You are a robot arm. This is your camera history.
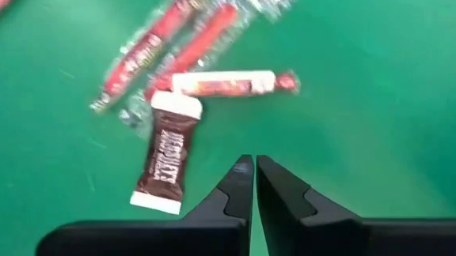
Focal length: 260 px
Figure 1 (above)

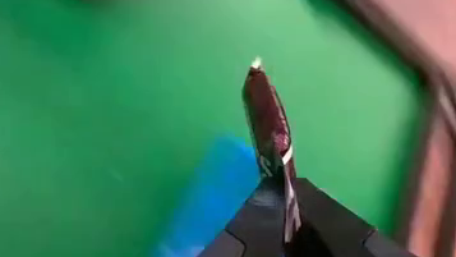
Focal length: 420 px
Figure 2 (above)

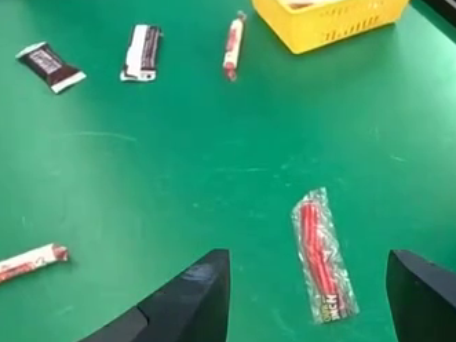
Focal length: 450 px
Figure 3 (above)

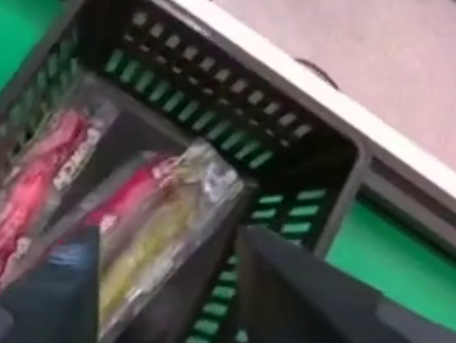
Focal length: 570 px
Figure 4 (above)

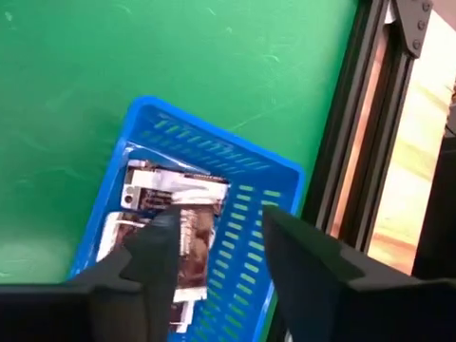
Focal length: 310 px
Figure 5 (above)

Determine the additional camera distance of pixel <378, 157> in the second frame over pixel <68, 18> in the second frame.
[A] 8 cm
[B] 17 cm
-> [A] 8 cm
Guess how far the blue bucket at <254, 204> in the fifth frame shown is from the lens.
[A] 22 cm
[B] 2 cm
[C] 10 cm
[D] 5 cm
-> [A] 22 cm
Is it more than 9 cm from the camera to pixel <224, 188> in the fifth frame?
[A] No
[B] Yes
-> [B] Yes
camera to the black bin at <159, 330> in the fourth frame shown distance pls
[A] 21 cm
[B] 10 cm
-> [A] 21 cm
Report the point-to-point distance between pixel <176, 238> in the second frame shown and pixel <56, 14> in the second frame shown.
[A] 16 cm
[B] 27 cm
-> [A] 16 cm
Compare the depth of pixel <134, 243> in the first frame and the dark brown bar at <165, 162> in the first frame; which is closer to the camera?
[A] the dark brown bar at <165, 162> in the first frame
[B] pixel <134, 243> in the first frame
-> [B] pixel <134, 243> in the first frame
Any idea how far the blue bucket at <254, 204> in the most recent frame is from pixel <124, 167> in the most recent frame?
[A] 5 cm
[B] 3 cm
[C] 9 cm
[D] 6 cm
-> [C] 9 cm
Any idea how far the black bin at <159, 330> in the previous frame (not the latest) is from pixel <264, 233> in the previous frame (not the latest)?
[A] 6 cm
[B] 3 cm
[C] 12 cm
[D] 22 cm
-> [C] 12 cm
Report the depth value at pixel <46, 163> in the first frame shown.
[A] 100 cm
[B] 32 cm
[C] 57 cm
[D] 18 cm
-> [D] 18 cm
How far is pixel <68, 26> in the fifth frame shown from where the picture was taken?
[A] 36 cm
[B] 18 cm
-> [B] 18 cm
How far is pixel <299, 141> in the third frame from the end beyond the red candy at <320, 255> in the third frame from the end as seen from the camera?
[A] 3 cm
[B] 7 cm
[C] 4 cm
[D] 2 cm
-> [B] 7 cm
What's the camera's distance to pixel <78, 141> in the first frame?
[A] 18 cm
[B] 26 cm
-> [A] 18 cm
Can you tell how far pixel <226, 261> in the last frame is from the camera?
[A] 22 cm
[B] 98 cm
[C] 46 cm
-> [A] 22 cm
